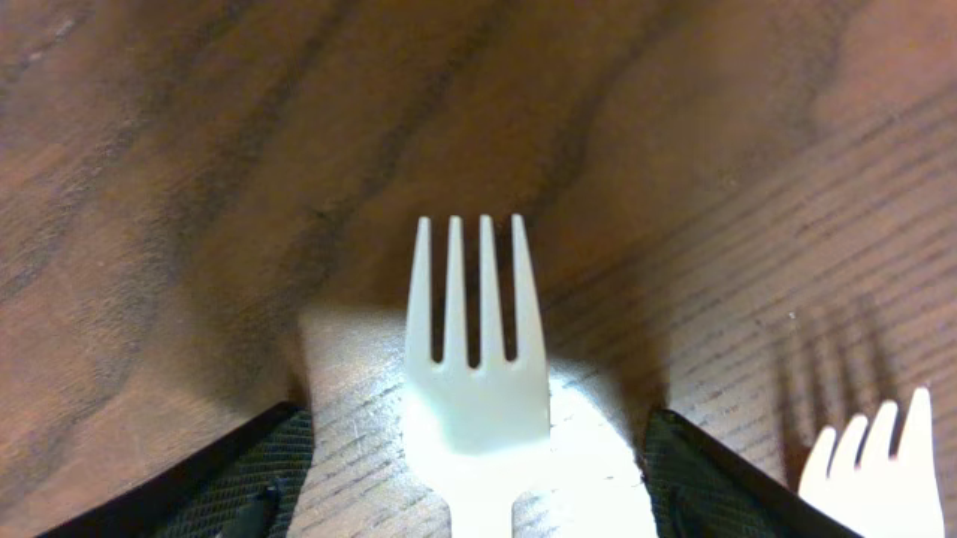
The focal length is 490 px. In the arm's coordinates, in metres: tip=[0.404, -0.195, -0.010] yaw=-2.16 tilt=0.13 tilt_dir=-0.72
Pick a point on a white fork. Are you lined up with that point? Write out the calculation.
White fork: pixel (476, 408)
Where the gripper would land: (473, 444)
Offset right in the image ≈ 0.001 m
Offset up in the image ≈ 0.011 m
Image right, in the arm's axes = (cos(yaw), sin(yaw)) = (cos(-2.16), sin(-2.16)) = (-0.556, -0.831)
Image up, in the arm's axes = (-sin(yaw), cos(yaw)) = (0.831, -0.556)
Move = offset right · image right + offset up · image up = 0.001 · (-0.556, -0.831) + 0.011 · (0.831, -0.556) = (0.009, -0.007) m
Target = tip + move = (0.404, -0.195) + (0.009, -0.007) = (0.413, -0.202) m
Distance to move = √(0.009² + (-0.007)²) = 0.011 m
Lined up (within 0.02 m)? 0.011 < 0.02, so yes
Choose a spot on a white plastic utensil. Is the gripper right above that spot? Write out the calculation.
White plastic utensil: pixel (878, 498)
Where the gripper would land: (473, 444)
Offset right in the image ≈ 0.079 m
Offset up in the image ≈ -0.010 m
Image right, in the arm's axes = (cos(yaw), sin(yaw)) = (cos(-2.16), sin(-2.16)) = (-0.556, -0.831)
Image up, in the arm's axes = (-sin(yaw), cos(yaw)) = (0.831, -0.556)
Move = offset right · image right + offset up · image up = 0.079 · (-0.556, -0.831) + (-0.010) · (0.831, -0.556) = (-0.052, -0.060) m
Target = tip + move = (0.404, -0.195) + (-0.052, -0.060) = (0.352, -0.255) m
Distance to move = √((-0.052)² + (-0.060)²) = 0.079 m
Lined up (within 0.02 m)? 0.079 ≥ 0.02, so no
